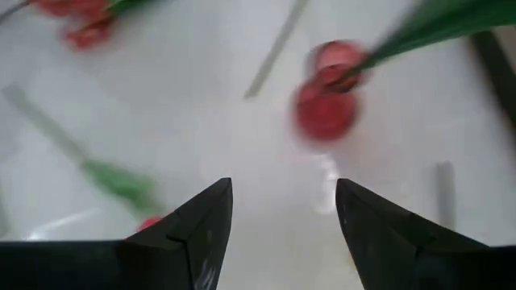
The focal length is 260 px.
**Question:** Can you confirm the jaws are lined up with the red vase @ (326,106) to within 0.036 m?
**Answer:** No.

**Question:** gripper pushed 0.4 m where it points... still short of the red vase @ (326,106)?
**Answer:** No.

